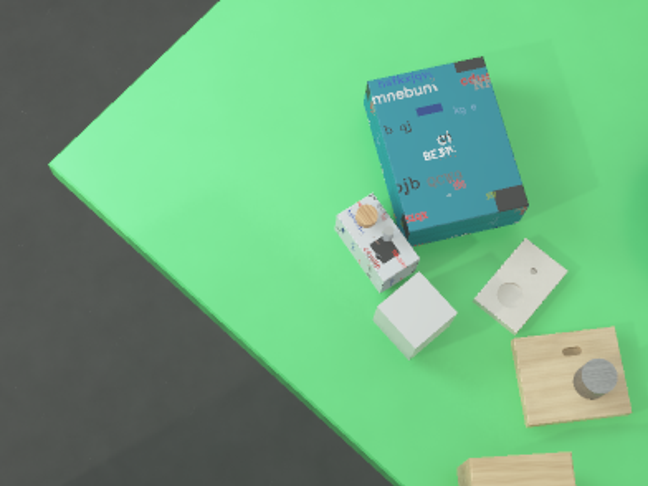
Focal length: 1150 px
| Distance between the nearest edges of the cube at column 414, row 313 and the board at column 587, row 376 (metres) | 0.052 |
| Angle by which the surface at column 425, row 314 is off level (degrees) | 0 |
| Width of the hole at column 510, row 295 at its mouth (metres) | 0.022 |
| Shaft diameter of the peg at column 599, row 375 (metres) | 0.028 |
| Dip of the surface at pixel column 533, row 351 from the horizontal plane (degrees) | 0 |
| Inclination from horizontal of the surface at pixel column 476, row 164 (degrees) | 0 |
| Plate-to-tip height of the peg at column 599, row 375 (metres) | 0.027 |
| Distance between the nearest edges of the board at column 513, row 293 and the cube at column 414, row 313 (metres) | 0.029 |
